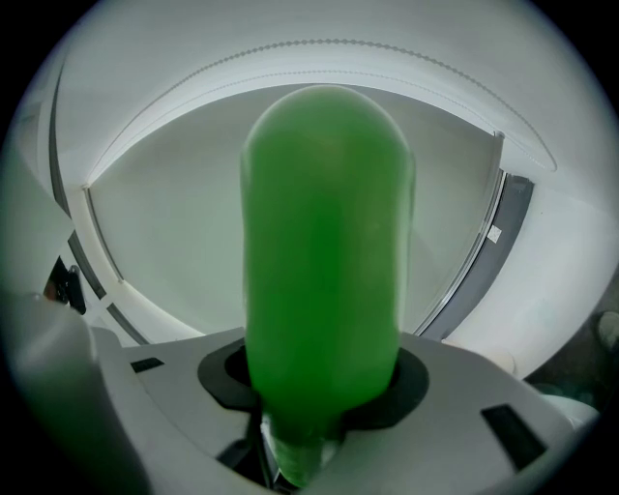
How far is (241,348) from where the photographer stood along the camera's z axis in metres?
0.06
